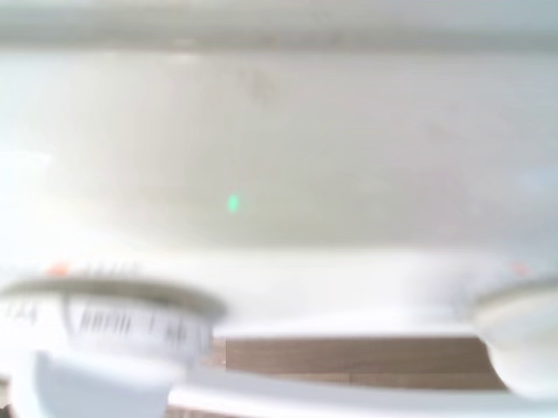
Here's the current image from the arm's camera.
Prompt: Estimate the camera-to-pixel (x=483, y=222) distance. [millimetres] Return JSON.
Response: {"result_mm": 103}

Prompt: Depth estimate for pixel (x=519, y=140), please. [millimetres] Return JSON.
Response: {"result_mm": 88}

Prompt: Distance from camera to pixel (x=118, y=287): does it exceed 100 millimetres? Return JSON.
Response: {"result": true}

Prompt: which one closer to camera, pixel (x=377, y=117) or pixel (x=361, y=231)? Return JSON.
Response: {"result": "pixel (x=377, y=117)"}

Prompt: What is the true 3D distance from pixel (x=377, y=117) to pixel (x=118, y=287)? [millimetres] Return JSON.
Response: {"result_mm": 75}

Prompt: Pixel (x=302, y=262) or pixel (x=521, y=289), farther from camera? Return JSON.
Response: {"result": "pixel (x=521, y=289)"}

